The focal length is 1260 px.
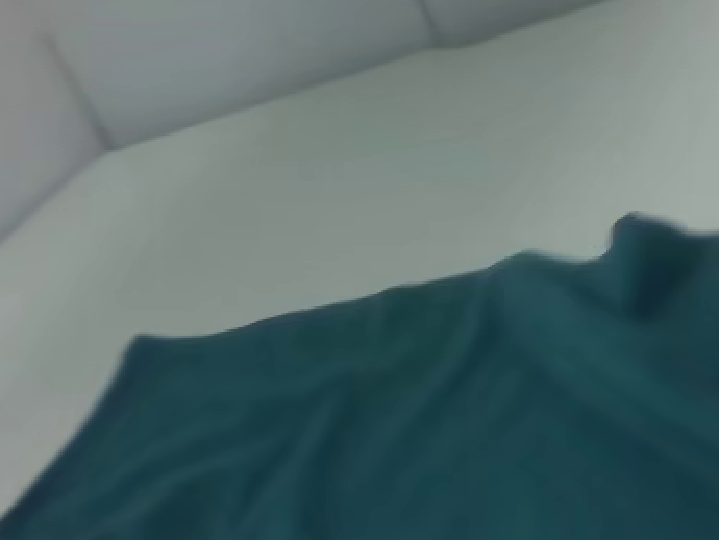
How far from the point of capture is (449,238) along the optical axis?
0.706 m

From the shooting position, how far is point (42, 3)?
116.7cm

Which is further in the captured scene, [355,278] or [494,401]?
[355,278]

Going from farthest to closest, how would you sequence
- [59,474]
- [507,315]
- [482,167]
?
[482,167] > [59,474] > [507,315]

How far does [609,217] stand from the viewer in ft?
2.090

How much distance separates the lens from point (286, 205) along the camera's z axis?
2.883 feet

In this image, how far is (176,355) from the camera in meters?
0.721

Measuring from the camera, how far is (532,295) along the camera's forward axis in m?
0.562

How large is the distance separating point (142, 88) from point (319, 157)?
12.18 inches

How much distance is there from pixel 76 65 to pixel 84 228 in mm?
213

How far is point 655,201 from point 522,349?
12.8 cm

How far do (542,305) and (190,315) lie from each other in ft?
0.965

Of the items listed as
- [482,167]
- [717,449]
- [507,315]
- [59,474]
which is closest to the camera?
[717,449]

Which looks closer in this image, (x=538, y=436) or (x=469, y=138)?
(x=538, y=436)

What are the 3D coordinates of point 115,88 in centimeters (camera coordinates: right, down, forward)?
(-22.8, -16.9, 119.4)

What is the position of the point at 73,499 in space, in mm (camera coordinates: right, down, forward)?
(-142, 114, 626)

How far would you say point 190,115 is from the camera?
3.859ft

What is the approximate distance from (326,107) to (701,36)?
34.0cm

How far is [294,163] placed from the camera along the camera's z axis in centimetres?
95.0

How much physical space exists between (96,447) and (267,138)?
16.78 inches

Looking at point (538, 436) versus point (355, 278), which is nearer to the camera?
point (538, 436)

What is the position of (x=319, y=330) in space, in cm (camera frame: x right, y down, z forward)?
(-2.1, 3.2, 66.3)

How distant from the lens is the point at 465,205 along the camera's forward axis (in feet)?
2.416
